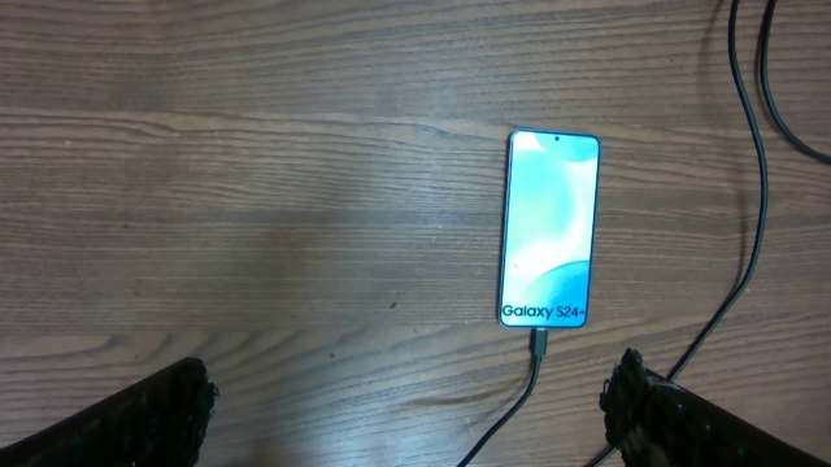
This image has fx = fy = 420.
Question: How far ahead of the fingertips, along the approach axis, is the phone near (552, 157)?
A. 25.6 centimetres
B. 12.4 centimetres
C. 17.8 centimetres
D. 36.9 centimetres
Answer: A

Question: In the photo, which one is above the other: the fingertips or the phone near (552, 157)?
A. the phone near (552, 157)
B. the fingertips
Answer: A

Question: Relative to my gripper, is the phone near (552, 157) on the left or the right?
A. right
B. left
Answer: A

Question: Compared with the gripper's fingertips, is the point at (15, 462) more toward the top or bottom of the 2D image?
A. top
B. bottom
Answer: B

